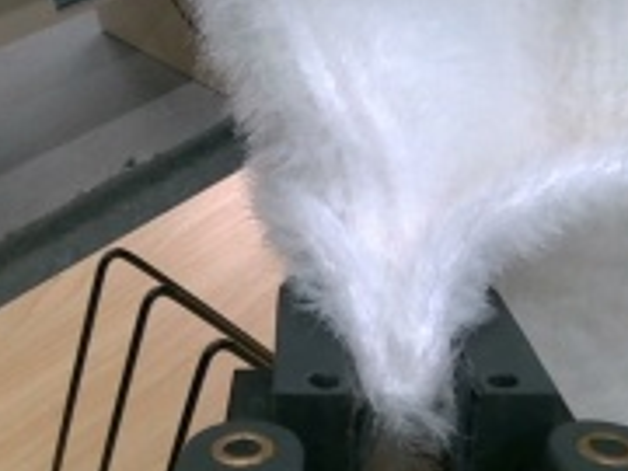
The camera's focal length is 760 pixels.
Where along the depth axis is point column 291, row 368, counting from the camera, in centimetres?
about 8.2 centimetres
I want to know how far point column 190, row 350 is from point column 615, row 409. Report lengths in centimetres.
about 33.5 centimetres
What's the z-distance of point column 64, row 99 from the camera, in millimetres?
about 1839 millimetres
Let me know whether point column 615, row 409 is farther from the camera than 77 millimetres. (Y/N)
Y
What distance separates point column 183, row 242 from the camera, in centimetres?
about 52.6 centimetres
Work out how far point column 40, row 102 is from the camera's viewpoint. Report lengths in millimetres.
about 1835 millimetres
